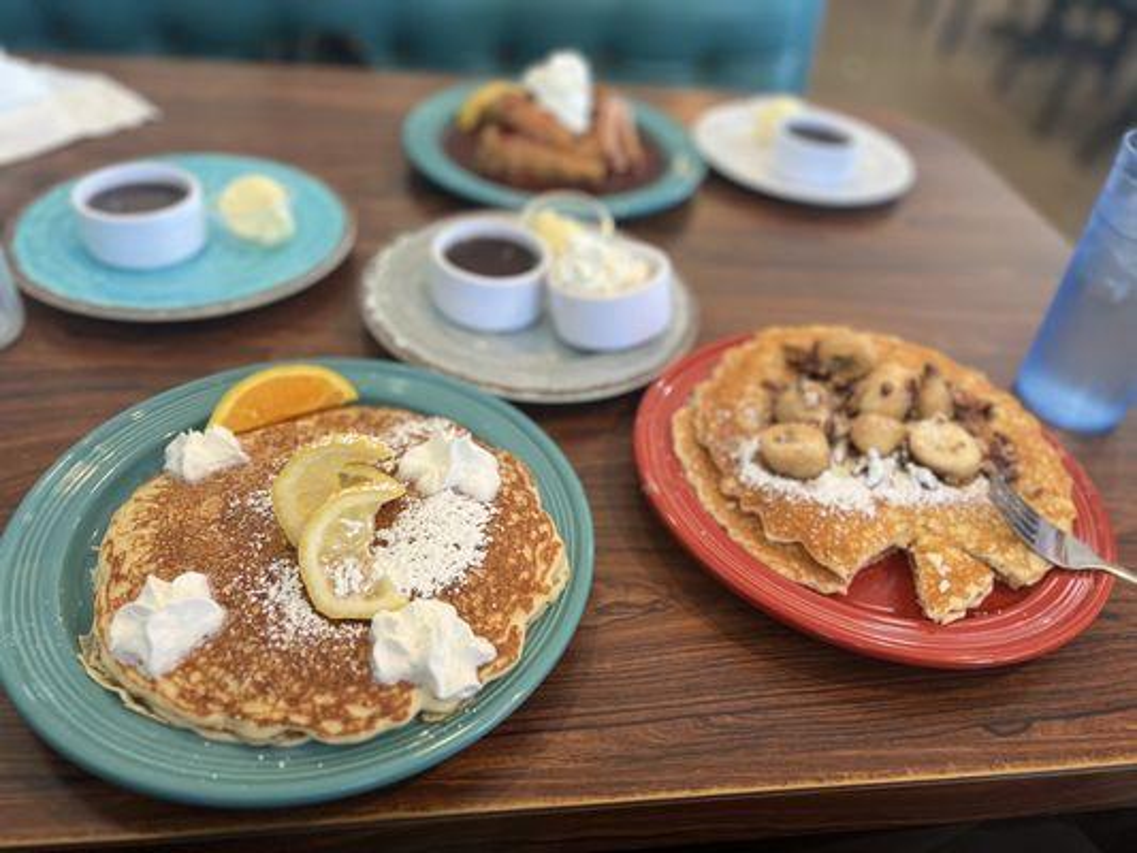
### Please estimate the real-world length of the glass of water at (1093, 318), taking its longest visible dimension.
around 17.3 centimetres

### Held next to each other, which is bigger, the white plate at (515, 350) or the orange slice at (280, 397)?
the white plate

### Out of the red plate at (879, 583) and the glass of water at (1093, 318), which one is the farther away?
the glass of water

